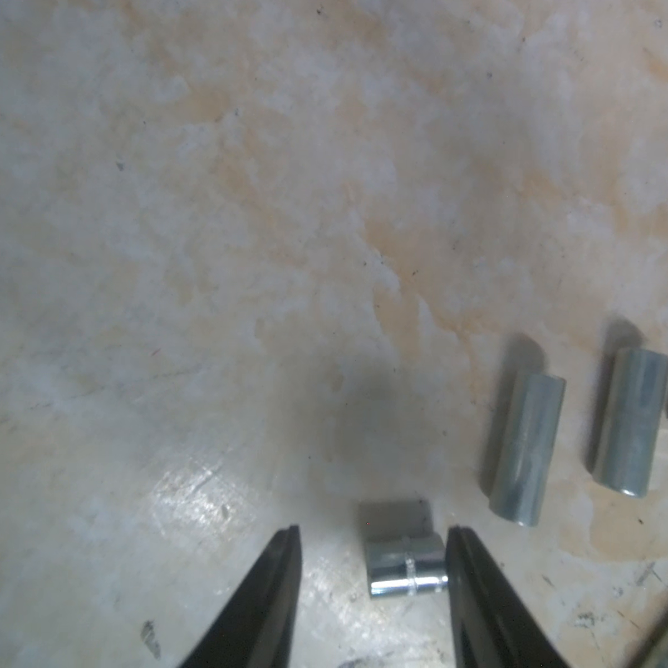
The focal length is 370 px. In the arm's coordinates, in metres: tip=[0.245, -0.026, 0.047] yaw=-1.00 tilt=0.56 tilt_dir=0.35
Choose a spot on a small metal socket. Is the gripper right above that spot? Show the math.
Small metal socket: pixel (517, 492)
Spot straight below the gripper: (370, 496)
Offset right in the picture: about 0.048 m
Offset up in the picture: about 0.004 m
Picture right, in the arm's axes = (cos(yaw), sin(yaw)) = (cos(-1.00), sin(-1.00)) = (0.540, -0.841)
Picture up, in the arm's axes = (-sin(yaw), cos(yaw)) = (0.841, 0.540)
Move = offset right * picture right + offset up * picture up = 0.048 * (0.540, -0.841) + 0.004 * (0.841, 0.540) = (0.029, -0.038) m
Target = tip + move = (0.245, -0.026) + (0.029, -0.038) = (0.274, -0.064) m
Distance to move = sqrt(0.029^2 + (-0.038)^2) = 0.048 m
Lined up (within 0.02 m)? 0.048 >= 0.02, so no
